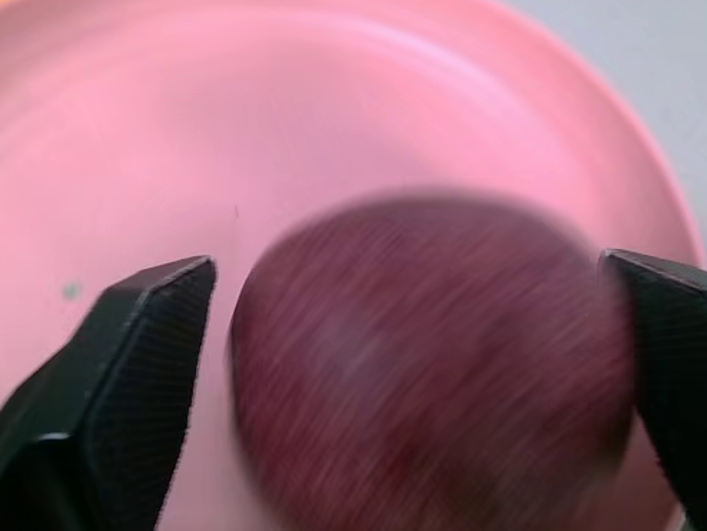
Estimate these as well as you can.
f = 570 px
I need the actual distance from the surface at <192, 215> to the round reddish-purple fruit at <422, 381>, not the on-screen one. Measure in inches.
Around 3.4 inches.
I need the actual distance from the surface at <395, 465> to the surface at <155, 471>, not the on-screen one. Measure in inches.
Around 1.2 inches.
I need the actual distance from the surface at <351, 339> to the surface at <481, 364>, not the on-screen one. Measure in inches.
Around 0.7 inches.
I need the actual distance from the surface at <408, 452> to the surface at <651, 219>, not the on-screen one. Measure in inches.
Around 3.4 inches.
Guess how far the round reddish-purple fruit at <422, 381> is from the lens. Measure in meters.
Around 0.072 meters.
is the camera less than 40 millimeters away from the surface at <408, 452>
No.
